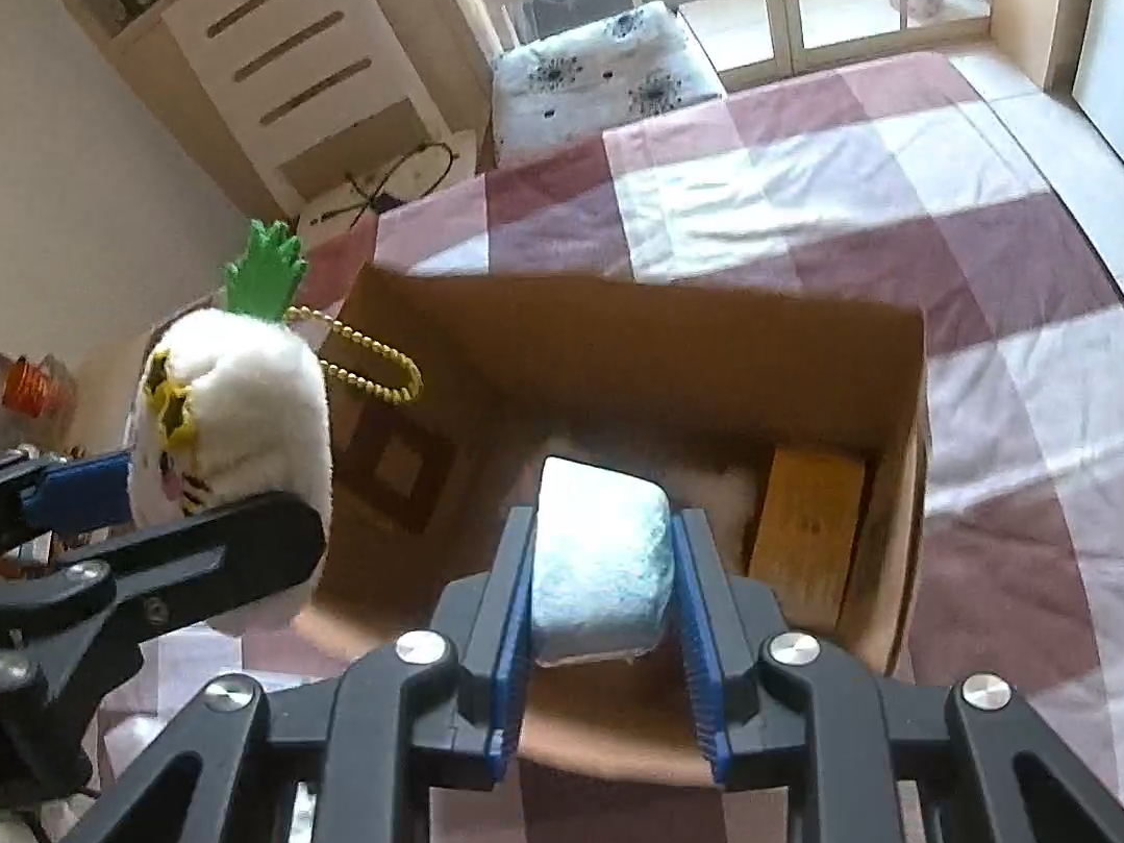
Q1. Edge to edge, how wide is the pale blue soft pack? Reply in plain English.
A1. 2.4 centimeters wide.

Q2. What is the Euclidean distance between the brown cardboard box at pixel (521, 362) and the pale blue soft pack at pixel (602, 583)? Reply in plain English.
A2. 20.2 centimeters

Q3. Estimate depth: the brown cardboard box at pixel (521, 362). Reply in plain English.
A3. About 29.7 centimeters.

